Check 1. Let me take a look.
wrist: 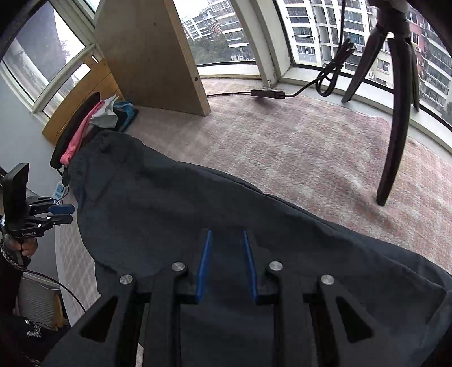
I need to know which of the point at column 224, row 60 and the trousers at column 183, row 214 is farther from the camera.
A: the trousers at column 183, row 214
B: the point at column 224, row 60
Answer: B
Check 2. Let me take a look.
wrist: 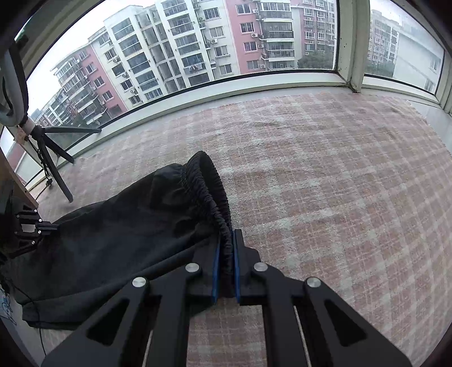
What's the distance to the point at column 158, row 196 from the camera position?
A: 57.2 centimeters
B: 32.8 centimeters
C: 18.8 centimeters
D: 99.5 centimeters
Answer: C
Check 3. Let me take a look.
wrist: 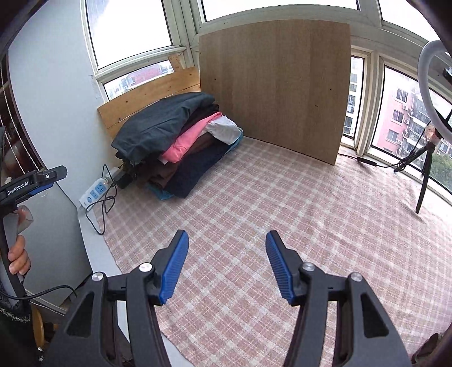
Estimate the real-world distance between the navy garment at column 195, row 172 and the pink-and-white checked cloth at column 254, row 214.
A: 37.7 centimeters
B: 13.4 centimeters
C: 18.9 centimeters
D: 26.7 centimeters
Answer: C
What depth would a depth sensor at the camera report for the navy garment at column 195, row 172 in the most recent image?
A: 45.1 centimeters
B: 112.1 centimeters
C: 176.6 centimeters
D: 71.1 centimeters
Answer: A
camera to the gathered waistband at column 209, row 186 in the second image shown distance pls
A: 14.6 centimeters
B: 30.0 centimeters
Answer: A
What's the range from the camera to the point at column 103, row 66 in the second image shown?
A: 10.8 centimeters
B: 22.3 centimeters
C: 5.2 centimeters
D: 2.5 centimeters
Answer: B
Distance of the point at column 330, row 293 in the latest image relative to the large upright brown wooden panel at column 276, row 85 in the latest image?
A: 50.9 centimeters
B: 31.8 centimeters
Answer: A
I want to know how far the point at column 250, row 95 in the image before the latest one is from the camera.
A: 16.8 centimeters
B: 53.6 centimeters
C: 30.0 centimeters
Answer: C
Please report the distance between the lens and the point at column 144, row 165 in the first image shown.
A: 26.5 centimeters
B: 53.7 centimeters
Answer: A
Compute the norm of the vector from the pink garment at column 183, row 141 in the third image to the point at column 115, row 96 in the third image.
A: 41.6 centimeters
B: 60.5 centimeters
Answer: A
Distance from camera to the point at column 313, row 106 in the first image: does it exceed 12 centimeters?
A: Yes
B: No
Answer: A
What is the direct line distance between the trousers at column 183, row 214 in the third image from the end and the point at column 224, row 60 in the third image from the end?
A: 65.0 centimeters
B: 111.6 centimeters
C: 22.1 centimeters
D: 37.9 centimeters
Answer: D
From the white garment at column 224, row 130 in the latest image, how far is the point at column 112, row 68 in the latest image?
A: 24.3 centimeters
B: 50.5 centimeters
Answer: B
